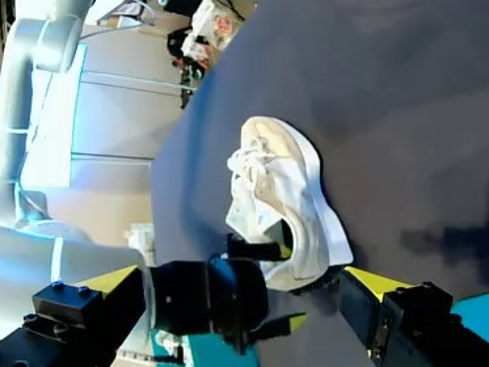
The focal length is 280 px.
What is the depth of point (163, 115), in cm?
265.7
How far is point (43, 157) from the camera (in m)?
1.58
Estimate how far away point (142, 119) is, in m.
2.52
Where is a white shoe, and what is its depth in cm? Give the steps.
Pixel: (275, 164)
Edge pixels: (225, 219), (320, 187)
Size in pixels = sqrt((320 - 225)^2 + (219 - 187)^2) = 100 px
Actual size ≈ 13.8 cm
Distance = focal length * actual size / size in pixels = 280 * 13.8 / 100 = 38.6 cm
